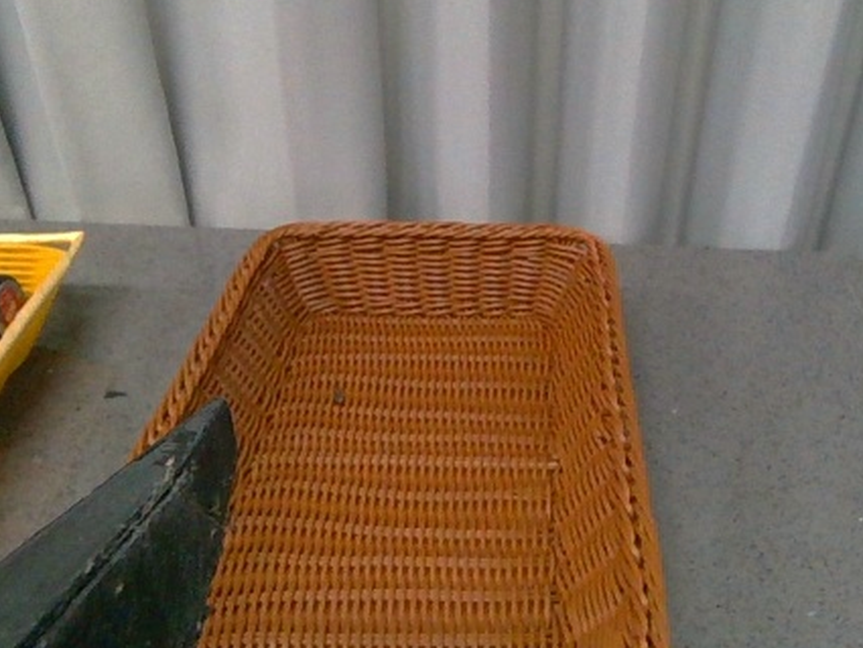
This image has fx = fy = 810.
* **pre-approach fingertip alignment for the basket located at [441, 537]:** left 31 mm; down 265 mm
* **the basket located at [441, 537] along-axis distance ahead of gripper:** 201 mm
